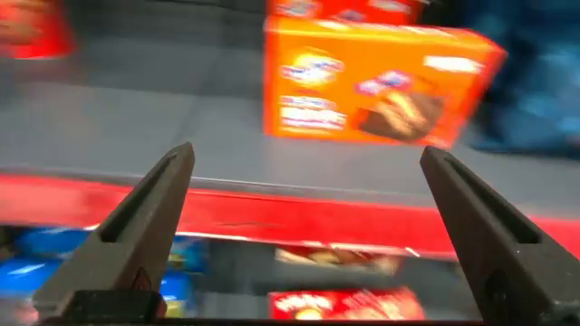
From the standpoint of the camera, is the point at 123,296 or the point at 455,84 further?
the point at 455,84

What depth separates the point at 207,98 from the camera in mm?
352

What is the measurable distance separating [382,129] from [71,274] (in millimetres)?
270

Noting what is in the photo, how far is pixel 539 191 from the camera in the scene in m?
0.260

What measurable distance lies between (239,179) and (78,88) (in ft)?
0.833

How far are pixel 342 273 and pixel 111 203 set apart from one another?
1.694 feet

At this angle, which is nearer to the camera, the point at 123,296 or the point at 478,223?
the point at 123,296

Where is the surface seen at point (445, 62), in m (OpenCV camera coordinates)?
(0.130, -0.083, 0.245)

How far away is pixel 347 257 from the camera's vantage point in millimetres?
628

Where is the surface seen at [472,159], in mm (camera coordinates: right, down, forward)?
(180, -2, 289)

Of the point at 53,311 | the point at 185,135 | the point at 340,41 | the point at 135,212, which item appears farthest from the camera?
the point at 185,135

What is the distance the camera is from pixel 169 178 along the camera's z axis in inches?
3.92

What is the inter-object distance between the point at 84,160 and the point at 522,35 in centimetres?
44.0

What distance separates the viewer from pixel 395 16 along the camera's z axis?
0.395m

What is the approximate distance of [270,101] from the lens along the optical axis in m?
0.274

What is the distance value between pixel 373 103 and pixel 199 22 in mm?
347

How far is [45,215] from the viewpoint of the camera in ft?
0.822

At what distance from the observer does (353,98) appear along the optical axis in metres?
0.269

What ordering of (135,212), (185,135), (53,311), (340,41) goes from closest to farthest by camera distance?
(53,311)
(135,212)
(340,41)
(185,135)

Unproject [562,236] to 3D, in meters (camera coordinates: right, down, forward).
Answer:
(0.226, 0.062, 0.243)

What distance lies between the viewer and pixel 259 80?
397 mm

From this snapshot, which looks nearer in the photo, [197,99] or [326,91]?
[326,91]

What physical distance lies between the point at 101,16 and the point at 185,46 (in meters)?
0.140
